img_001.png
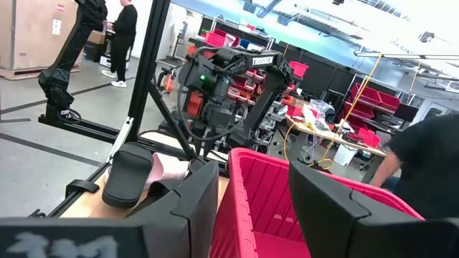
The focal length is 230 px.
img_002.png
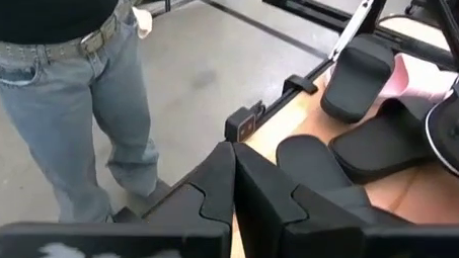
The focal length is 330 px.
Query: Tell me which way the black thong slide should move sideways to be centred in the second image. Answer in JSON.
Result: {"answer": "left"}
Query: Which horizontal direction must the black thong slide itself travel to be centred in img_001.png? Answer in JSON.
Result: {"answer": "right"}
